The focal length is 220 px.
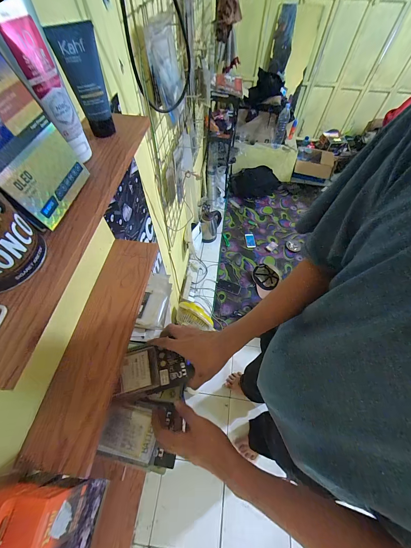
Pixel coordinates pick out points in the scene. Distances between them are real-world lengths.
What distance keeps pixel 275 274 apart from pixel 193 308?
719 mm

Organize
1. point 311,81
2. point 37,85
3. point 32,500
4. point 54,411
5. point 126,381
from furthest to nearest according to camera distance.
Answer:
point 311,81
point 126,381
point 54,411
point 32,500
point 37,85

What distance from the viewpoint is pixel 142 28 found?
1.570 feet

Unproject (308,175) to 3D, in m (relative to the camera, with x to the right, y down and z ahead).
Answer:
(1.013, -0.970, 2.194)

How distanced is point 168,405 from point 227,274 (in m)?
1.278

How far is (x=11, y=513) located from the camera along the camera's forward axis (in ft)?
0.800

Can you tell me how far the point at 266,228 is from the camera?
6.376 ft

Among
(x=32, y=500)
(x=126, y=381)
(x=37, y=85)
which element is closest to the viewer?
(x=37, y=85)

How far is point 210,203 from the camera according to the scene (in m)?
1.936

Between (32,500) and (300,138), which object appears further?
(300,138)

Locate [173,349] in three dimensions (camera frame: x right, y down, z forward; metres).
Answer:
(-0.059, 0.140, 0.410)

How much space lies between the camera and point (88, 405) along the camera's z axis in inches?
13.70

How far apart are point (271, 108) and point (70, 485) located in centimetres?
245.0

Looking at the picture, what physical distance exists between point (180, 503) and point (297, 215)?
2107mm

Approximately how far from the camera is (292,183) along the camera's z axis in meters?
2.216

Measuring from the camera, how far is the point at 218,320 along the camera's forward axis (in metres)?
1.451

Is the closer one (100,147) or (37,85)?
(37,85)

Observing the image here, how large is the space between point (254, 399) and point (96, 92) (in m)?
1.261

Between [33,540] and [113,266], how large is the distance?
0.370m

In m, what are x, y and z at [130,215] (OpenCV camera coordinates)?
(-0.191, -0.147, 0.562)

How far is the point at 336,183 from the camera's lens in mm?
2152

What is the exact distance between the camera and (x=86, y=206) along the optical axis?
9.74 inches
